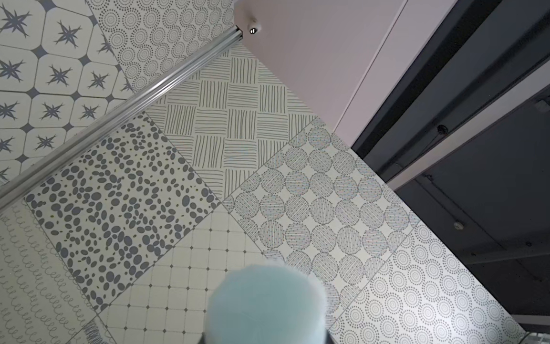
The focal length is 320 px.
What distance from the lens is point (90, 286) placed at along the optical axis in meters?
0.695

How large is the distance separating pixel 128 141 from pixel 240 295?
2.797 feet

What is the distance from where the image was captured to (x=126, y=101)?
83.3 cm

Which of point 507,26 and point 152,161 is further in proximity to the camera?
point 507,26

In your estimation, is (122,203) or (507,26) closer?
(122,203)

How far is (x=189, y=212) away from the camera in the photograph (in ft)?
2.530

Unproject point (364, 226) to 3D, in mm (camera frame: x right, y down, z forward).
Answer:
(220, 125, 807)

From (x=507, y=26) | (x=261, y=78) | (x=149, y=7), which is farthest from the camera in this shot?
(x=507, y=26)

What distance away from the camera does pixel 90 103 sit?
0.746 metres

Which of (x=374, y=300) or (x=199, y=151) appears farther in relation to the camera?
(x=199, y=151)

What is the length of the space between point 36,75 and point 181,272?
47.2cm

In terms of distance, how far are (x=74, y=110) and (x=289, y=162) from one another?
52.6 cm

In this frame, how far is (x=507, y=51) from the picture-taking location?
7.355 feet

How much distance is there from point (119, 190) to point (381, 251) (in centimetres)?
65.3

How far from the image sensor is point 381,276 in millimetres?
772

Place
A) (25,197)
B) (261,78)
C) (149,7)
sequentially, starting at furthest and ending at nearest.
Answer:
1. (261,78)
2. (25,197)
3. (149,7)

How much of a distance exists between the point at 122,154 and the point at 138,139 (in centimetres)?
5.4

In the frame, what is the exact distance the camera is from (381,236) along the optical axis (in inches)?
31.65

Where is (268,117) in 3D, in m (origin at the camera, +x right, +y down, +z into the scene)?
(-0.021, -0.142, 0.885)

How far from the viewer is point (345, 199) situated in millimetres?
825

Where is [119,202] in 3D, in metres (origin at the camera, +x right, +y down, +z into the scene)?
(-0.377, 0.068, 0.765)

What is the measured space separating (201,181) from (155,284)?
244 mm

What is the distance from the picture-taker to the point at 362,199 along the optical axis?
0.830 meters
